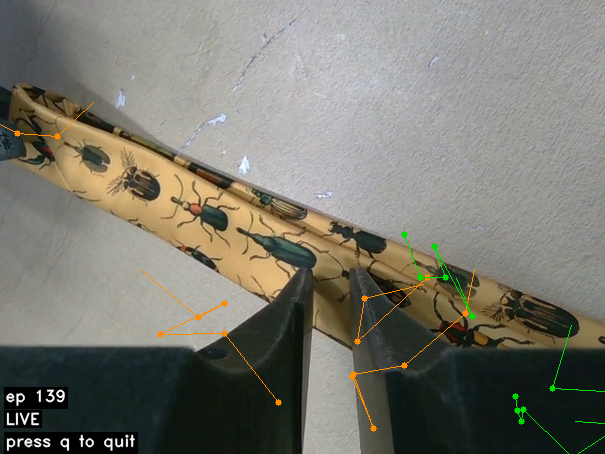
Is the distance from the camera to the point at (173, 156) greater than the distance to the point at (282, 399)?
yes
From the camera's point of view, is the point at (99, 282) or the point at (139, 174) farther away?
the point at (99, 282)
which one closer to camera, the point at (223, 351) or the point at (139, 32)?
the point at (223, 351)
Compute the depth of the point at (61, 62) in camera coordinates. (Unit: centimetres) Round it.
20 cm
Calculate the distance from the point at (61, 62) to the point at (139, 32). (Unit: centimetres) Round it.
5 cm
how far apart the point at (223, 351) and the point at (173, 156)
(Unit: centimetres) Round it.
13 cm
